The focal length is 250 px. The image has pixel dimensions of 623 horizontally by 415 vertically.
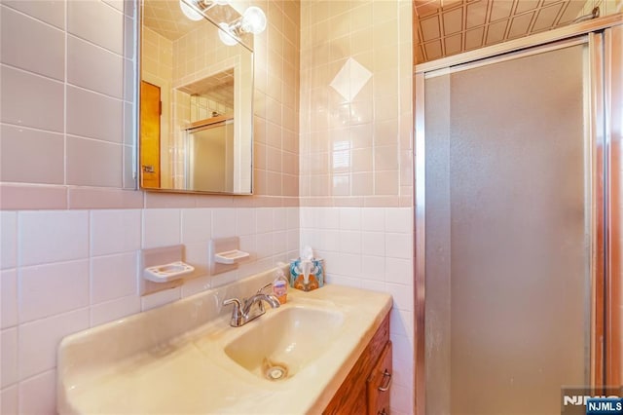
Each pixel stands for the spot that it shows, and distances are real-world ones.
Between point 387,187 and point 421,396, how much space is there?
3.17 ft

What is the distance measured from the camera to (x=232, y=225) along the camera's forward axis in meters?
0.93

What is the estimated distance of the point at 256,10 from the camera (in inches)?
36.8

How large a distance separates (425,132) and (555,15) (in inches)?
40.4

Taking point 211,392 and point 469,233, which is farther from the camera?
point 469,233

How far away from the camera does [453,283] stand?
1123mm

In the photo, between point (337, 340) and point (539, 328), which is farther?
point (539, 328)

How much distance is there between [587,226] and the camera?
0.95m

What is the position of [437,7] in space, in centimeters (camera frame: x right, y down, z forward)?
(61, -96, 121)

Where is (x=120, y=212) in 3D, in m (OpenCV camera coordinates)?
(-0.47, 0.01, 0.62)

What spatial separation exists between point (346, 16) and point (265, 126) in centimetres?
72

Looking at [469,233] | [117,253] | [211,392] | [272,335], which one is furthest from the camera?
[469,233]

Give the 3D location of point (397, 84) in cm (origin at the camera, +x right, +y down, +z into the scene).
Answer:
(39, -55, 113)

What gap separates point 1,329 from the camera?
18.0 inches

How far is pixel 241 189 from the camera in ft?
3.21

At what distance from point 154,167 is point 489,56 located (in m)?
1.34

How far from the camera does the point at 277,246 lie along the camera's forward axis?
117cm

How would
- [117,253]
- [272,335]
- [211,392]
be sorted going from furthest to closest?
[272,335]
[117,253]
[211,392]

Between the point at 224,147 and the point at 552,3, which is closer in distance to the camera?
the point at 224,147

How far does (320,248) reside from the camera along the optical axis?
1296 mm

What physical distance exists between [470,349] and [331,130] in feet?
3.89

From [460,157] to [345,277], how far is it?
0.76m

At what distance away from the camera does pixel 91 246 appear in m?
0.57
